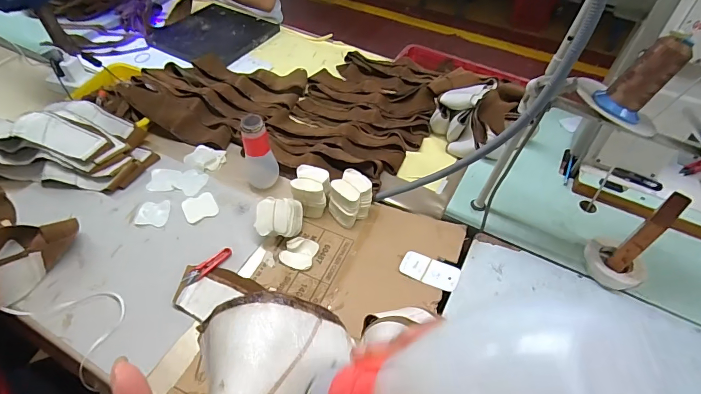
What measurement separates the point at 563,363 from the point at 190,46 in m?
1.230

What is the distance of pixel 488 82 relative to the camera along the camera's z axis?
0.946 m

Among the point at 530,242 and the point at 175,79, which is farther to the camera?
the point at 175,79

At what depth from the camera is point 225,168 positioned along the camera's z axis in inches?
34.93

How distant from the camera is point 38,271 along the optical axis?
693 millimetres

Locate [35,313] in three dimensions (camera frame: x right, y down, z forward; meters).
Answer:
(-0.529, 0.197, 0.655)

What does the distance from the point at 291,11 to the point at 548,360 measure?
259.7 cm

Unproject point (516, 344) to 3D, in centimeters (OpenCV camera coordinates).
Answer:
(25.9, 23.0, 60.9)

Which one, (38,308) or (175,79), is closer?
(38,308)

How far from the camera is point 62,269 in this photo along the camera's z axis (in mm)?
717

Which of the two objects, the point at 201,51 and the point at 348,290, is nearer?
the point at 348,290

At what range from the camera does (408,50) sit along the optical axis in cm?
153.6

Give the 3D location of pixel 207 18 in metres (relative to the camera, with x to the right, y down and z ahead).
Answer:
(-0.468, -0.585, 1.277)

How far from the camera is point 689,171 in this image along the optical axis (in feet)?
2.885

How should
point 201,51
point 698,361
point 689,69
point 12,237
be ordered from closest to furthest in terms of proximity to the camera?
point 698,361
point 689,69
point 12,237
point 201,51

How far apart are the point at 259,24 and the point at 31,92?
72.3 cm

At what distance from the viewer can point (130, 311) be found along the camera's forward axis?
2.215ft

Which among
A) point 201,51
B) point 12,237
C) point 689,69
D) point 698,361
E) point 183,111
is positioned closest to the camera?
point 698,361

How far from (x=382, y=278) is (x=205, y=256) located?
0.342 meters

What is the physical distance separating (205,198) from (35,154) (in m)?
0.364

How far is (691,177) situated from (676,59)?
533 mm

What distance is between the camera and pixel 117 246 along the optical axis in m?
0.747

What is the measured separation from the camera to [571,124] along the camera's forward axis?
954 mm
